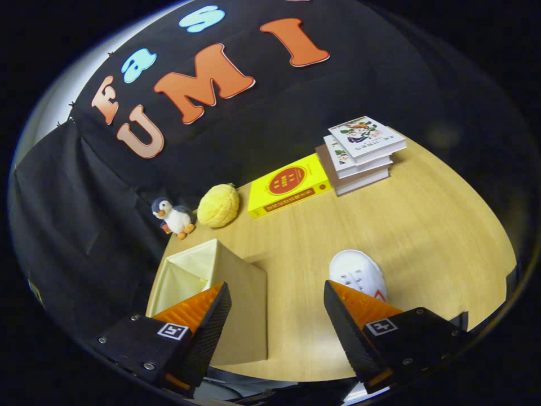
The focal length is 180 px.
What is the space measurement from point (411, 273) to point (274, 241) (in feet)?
1.13

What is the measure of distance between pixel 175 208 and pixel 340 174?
694 millimetres

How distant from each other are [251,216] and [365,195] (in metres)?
0.38

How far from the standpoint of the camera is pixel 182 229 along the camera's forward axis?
770 millimetres

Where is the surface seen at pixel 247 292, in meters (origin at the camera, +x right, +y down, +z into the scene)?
(-0.044, 0.187, 0.300)

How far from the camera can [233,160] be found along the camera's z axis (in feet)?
2.83

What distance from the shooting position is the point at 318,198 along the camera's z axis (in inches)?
20.73

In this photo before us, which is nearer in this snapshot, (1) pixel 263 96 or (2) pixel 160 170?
(1) pixel 263 96

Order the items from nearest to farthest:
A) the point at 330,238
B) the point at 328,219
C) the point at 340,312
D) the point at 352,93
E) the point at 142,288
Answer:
the point at 340,312 → the point at 330,238 → the point at 328,219 → the point at 352,93 → the point at 142,288

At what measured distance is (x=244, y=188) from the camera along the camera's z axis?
0.85 metres

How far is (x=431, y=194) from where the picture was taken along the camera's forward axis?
1.048ft

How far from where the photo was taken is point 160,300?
0.30 meters

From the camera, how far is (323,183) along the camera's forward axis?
0.52m

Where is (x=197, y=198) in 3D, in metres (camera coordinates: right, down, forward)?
(-0.447, -0.033, 1.072)

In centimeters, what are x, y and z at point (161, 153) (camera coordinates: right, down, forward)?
(-58.9, -31.2, 84.4)

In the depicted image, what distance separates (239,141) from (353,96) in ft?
1.78

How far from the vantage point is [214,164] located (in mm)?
885

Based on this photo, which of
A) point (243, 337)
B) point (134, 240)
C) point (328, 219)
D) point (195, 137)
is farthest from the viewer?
point (134, 240)

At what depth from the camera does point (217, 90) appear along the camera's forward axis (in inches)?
23.78

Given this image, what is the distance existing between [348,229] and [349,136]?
1.124ft

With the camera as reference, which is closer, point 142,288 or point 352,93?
point 352,93

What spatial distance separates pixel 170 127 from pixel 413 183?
99.4 cm

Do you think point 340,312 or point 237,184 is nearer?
point 340,312
